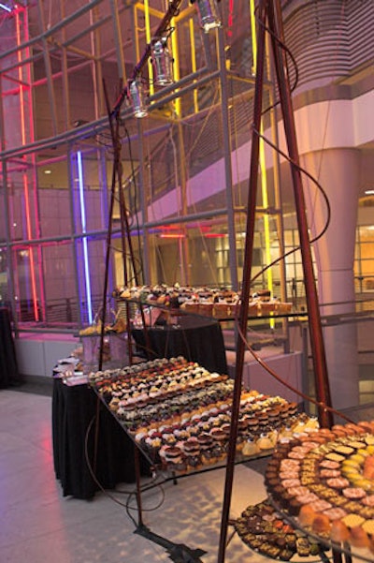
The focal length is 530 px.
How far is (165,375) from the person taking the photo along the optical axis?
3043 millimetres

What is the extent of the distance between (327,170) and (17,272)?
4.90 meters

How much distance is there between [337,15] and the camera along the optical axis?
19.0 feet

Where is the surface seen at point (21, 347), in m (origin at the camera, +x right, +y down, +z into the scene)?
(-2.39, 0.94, 7.64)

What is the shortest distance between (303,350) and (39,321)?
15.6 ft

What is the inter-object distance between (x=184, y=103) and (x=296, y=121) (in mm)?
1348

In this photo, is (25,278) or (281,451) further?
(25,278)

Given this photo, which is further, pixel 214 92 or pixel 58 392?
pixel 214 92

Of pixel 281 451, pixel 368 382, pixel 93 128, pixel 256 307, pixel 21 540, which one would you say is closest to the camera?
pixel 281 451

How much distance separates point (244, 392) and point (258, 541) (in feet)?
2.24

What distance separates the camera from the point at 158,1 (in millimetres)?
5824

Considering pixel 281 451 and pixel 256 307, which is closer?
pixel 281 451

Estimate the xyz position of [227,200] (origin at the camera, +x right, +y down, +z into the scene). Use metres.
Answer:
(0.34, -0.68, 4.42)

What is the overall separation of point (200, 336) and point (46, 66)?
4994mm

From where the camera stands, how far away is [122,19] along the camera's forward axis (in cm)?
698

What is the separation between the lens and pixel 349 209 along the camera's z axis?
20.1ft

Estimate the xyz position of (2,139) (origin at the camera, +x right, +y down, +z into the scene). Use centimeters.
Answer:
(-275, -212, 791)

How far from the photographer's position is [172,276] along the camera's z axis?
5703 millimetres

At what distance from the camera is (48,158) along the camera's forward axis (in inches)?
318

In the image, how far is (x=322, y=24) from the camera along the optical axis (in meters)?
5.86

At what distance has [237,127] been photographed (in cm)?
508

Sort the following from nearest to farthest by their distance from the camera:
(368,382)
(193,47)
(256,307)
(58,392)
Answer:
(256,307) → (58,392) → (368,382) → (193,47)

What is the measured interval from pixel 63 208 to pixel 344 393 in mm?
5277
